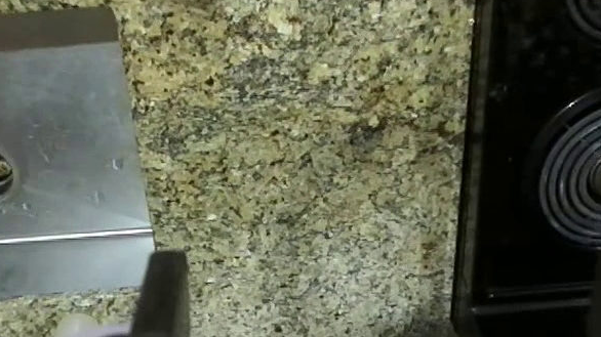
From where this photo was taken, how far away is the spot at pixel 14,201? 43.0 in
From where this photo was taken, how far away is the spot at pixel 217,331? 40.7 in
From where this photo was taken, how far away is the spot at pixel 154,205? 36.8 in
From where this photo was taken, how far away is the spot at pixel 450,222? 39.0 in
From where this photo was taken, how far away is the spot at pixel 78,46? 39.4 in
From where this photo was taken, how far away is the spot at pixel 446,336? 42.5 in
